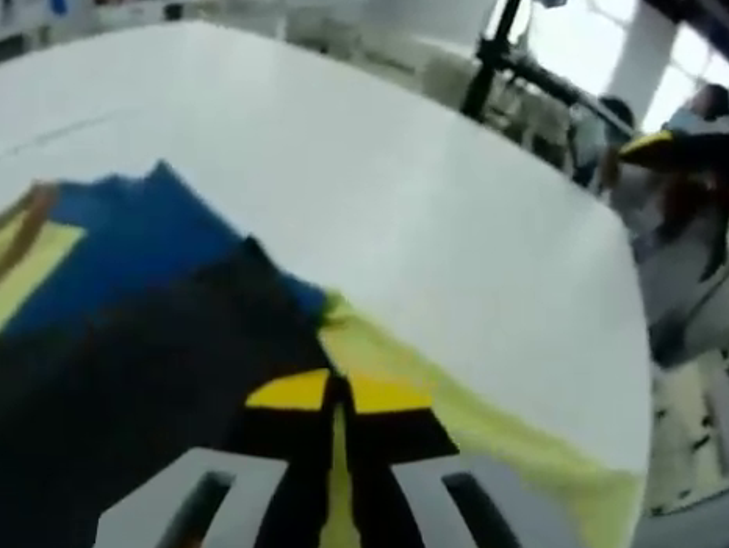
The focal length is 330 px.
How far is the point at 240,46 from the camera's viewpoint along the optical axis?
509mm

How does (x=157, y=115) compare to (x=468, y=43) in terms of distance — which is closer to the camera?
(x=157, y=115)

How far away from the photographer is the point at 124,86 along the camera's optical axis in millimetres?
286

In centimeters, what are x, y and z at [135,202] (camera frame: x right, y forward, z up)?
(-14.2, 16.8, 4.1)

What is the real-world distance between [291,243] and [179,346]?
0.311 ft

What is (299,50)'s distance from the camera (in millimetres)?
564

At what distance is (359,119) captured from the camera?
35.9cm

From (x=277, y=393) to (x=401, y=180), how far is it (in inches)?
9.14

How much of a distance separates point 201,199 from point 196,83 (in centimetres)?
26.7

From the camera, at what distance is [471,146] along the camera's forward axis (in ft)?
1.325

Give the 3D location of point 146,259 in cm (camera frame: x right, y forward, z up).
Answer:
(-11.3, 14.7, 0.5)

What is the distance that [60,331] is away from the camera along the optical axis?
105 mm

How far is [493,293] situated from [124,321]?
0.714 feet

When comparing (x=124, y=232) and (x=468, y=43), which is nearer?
(x=124, y=232)

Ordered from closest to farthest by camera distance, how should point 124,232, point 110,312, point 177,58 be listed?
point 110,312, point 124,232, point 177,58

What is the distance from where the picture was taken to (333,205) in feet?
0.764

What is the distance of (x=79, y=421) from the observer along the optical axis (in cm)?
8.5

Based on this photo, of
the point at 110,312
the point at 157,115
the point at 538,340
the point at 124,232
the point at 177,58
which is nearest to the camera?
the point at 110,312

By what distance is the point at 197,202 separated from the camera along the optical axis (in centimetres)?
18.0

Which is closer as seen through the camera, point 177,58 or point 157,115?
point 157,115

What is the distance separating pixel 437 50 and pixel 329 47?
5.370 ft

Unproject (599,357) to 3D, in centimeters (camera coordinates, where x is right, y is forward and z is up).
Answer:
(18.0, 20.3, -6.9)

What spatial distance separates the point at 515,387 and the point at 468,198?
0.188 meters
